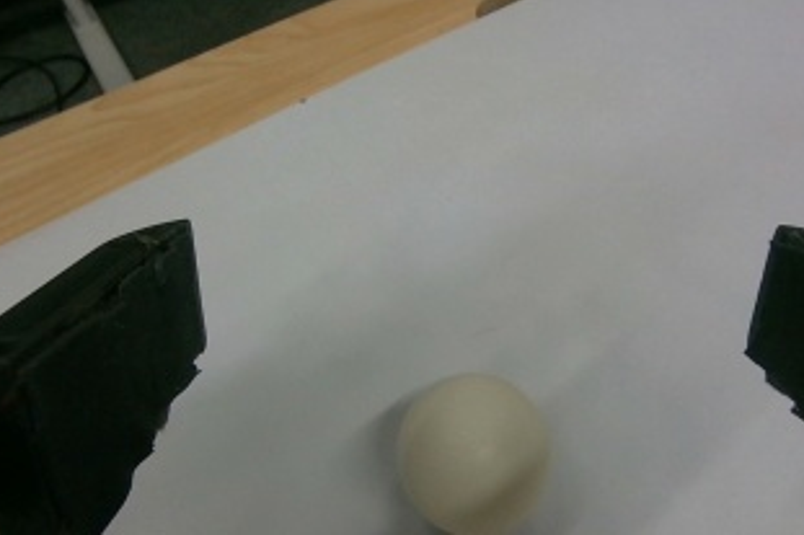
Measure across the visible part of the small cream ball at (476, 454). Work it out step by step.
Actual size: about 3.7 cm
Edge pixels: (396, 454), (549, 454)
Apparent size = 549 - 396 = 153 px
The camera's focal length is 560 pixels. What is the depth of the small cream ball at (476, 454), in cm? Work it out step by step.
Depth = focal length * actual size / apparent size = 560 * 3.7 / 153 = 13.5 cm
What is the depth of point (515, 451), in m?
0.133
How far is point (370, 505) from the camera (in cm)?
15.7
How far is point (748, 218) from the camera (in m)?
0.216
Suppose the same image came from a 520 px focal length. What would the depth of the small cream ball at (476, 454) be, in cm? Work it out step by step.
Depth = focal length * actual size / apparent size = 520 * 3.7 / 153 = 12.6 cm
